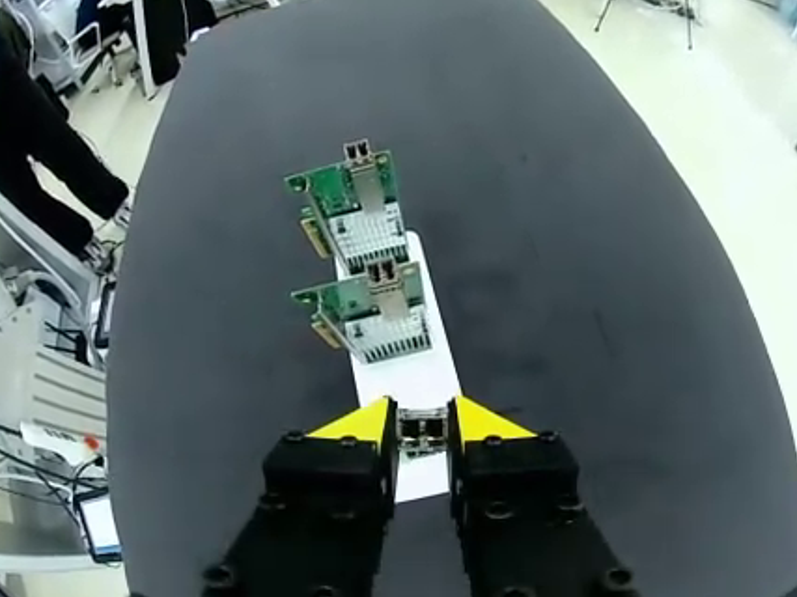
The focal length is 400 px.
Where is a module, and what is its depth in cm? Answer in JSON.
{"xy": [351, 221], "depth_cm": 26.3}
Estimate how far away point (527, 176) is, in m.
0.395
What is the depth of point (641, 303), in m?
0.322
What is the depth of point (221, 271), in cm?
35.9
